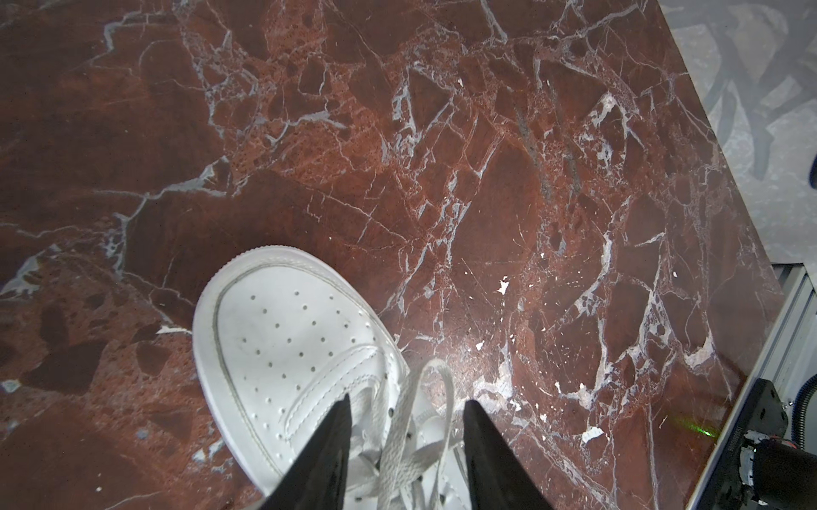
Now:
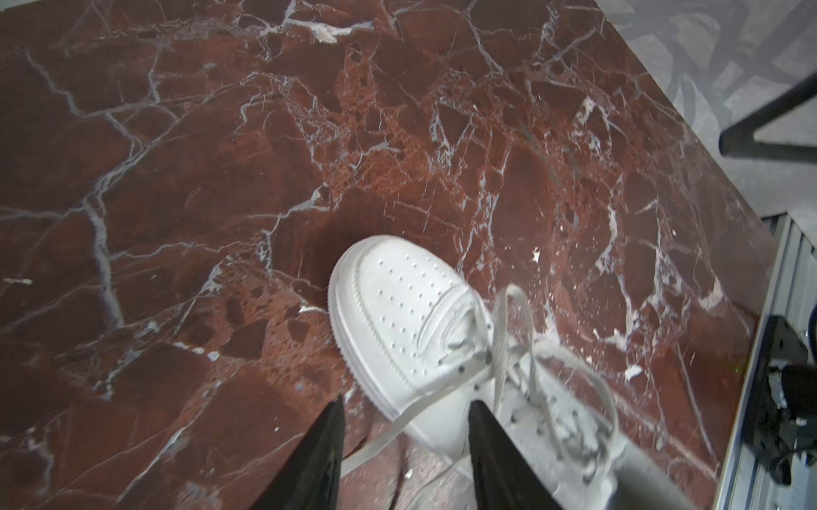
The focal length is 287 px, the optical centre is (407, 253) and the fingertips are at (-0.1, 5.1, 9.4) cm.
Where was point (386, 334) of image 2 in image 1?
[247, 400]
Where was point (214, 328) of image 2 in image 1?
[16, 346]
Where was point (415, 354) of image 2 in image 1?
[281, 436]
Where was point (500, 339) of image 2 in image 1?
[395, 448]
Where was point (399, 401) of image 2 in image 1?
[264, 481]
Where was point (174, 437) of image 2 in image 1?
out of view
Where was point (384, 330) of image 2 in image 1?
[245, 394]
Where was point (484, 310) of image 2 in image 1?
[389, 388]
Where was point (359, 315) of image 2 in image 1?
[216, 365]
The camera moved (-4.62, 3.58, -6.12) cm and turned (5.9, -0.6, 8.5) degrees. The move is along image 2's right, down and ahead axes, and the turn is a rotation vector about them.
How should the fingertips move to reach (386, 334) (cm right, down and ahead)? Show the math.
In image 1: (247, 400)
Lens distortion: small
Corrected for the turn = (247, 400) rotated by (-5.9, 0.6, -8.5) degrees = (268, 462)
Parallax in y = 462 - 334 = 128 px
Pixels from centre = 462 - 253 = 209 px
Depth = (focal length · move down - pixels from centre · move ahead) / parallax = (287 · 3.58 - 209 · (-6.12)) / 128 = (1027.46 - (-1279.08)) / 128 = 2306.54 / 128 = 18.0 cm
Right of the camera ≈ -1.3 cm
Down from the camera ≈ 4.7 cm
From the fingertips = (right, down, depth) - fingertips = (-1.3, 4.7, 18.0) - (-0.1, 5.1, 9.4) = (-1.2, -0.4, 8.6) cm
Would closing now pinch that exact spot? no
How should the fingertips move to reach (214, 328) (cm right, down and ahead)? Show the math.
In image 1: (16, 346)
Lens distortion: small
Corrected for the turn = (16, 346) rotated by (-5.9, 0.6, -8.5) degrees = (26, 438)
Parallax in x = 26 - 214 = -188 px
Pixels from centre = 26 - 407 = -381 px
Depth = (focal length · move right - pixels from centre · move ahead) / parallax = (287 · (-4.62) - (-381) · (-6.12)) / (-188) = (-1325.94 - 2331.72) / (-188) = -3657.66 / (-188) = 19.5 cm
Right of the camera ≈ -13.1 cm
Down from the camera ≈ 4.7 cm
From the fingertips = (right, down, depth) - fingertips = (-13.1, 4.7, 19.5) - (-0.1, 5.1, 9.4) = (-13.0, -0.4, 10.1) cm
Would closing now pinch that exact spot? no
